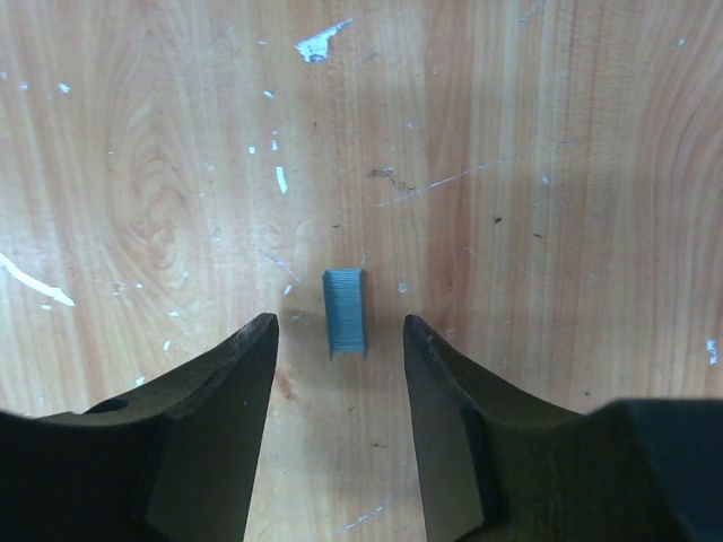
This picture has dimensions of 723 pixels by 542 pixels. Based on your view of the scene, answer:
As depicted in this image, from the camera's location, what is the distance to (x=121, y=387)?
0.578ft

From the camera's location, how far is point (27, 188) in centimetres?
15.7

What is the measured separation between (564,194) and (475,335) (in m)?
0.05

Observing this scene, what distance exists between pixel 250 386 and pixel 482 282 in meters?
0.08

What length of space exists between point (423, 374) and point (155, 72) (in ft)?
0.41

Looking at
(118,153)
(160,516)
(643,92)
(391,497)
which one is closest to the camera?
(160,516)

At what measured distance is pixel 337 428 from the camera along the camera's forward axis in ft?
0.56

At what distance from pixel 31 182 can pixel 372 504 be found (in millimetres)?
178

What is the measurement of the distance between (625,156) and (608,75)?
2.4cm

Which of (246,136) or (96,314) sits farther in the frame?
(96,314)

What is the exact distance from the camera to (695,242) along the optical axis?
13.5 centimetres

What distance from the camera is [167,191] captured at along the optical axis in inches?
5.93

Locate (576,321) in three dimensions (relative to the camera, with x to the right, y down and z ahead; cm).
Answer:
(7.3, 1.8, 14.6)

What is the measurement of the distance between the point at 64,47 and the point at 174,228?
6.6 centimetres

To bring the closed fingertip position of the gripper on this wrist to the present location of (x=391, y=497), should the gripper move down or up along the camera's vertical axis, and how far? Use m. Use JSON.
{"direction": "down", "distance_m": 0.072}

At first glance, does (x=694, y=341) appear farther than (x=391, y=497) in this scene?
No

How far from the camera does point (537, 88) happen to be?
5.04 inches

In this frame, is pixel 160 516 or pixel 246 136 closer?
pixel 160 516

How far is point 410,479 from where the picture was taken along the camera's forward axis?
0.563ft

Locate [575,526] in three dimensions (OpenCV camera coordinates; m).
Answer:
(0.022, 0.026, 0.043)

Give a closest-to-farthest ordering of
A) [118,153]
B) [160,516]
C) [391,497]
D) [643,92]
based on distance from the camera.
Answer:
[160,516]
[643,92]
[118,153]
[391,497]

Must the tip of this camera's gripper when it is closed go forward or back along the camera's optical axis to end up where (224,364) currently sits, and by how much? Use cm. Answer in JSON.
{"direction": "back", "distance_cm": 5.0}

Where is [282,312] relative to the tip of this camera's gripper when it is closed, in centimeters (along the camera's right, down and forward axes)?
(-2.1, -0.4, 0.9)

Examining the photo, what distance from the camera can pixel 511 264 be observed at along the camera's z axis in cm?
14.3

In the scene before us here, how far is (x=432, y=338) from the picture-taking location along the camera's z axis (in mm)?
120

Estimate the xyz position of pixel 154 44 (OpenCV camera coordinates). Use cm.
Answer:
(-6.5, -7.1, 13.8)

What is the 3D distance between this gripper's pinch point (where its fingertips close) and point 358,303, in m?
0.01
